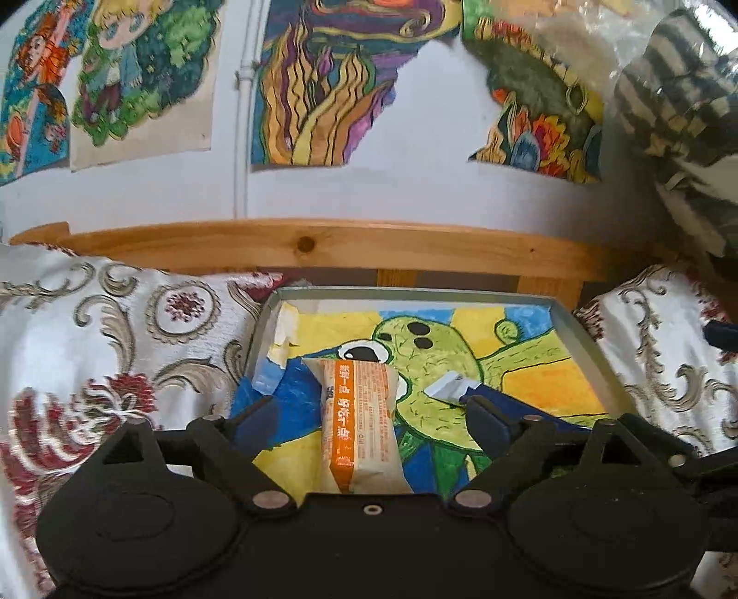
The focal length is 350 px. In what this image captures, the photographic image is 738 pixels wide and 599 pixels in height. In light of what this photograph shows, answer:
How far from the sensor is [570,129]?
0.406 metres

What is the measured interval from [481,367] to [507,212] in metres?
0.246

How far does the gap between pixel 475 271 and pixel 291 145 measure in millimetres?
281

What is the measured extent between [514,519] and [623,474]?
0.028 m

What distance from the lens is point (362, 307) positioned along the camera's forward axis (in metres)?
0.393

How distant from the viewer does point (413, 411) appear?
29.2cm

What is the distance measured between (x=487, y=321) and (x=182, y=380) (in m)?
0.327

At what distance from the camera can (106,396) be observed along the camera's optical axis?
7.18 inches

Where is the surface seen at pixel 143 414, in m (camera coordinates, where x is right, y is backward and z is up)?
(-0.157, -0.191, -0.066)

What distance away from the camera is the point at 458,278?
416 millimetres

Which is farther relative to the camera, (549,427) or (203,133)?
(203,133)

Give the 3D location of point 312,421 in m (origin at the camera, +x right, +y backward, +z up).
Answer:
(-0.051, -0.275, -0.087)

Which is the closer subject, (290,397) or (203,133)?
(290,397)

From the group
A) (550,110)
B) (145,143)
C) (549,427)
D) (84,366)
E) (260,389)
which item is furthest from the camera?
(550,110)

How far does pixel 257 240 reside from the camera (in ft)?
1.212

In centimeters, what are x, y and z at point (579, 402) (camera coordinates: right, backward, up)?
(21.2, -30.2, -8.7)

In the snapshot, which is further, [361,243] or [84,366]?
[361,243]

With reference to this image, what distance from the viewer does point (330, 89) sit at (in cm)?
36.2

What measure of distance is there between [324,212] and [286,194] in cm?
5.5

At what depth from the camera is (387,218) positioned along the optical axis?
0.443 metres

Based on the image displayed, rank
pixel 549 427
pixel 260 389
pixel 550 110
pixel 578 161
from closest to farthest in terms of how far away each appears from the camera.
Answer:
pixel 549 427
pixel 260 389
pixel 550 110
pixel 578 161

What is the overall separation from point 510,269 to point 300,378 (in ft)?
0.956

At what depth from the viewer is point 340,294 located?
386 millimetres
